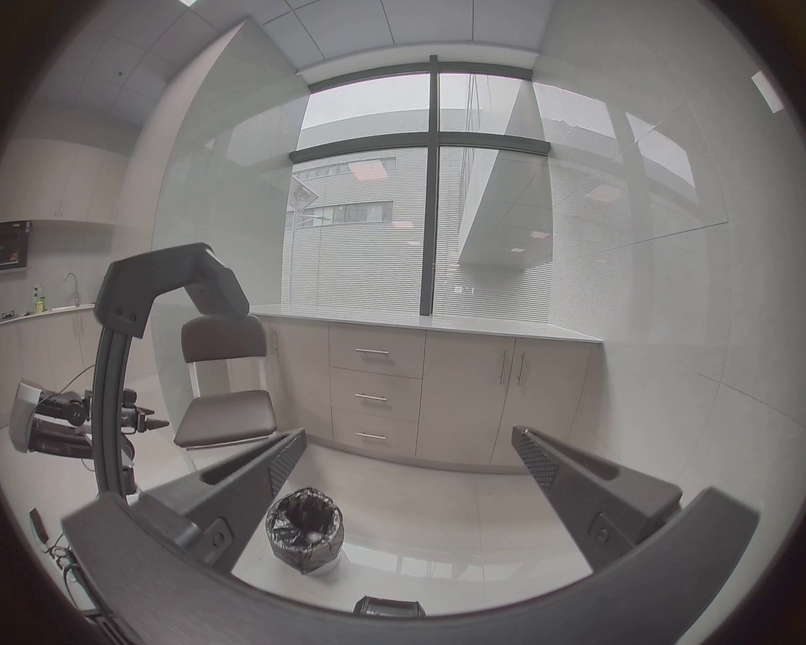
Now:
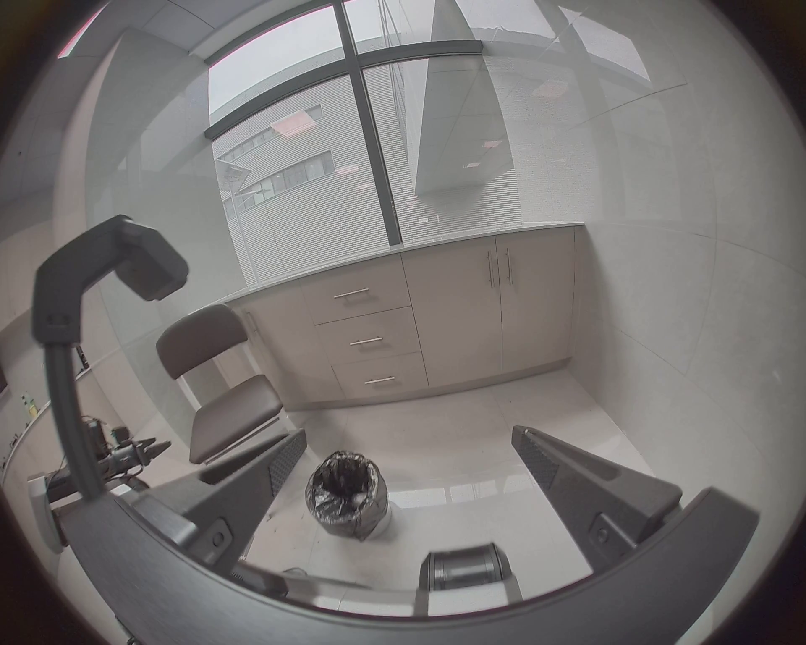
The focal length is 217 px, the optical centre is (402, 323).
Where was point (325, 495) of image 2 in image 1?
[285, 522]
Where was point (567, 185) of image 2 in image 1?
[596, 301]
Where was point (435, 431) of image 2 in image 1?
[408, 500]
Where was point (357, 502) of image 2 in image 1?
[311, 539]
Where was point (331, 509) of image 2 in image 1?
[286, 536]
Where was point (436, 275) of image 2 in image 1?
[453, 358]
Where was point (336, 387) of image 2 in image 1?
[329, 427]
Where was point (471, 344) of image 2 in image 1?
[467, 429]
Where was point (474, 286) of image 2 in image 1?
[484, 378]
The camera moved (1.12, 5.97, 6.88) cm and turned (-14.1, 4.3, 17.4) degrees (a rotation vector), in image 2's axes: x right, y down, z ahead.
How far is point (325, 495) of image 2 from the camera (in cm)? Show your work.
Match in image 1: (285, 522)
Lens distortion: too large to triangulate
Depth by eye ~ 51.7 cm
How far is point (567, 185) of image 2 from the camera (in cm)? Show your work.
Match in image 1: (596, 301)
Lens distortion: too large to triangulate
Depth by eye ~ 71.0 cm
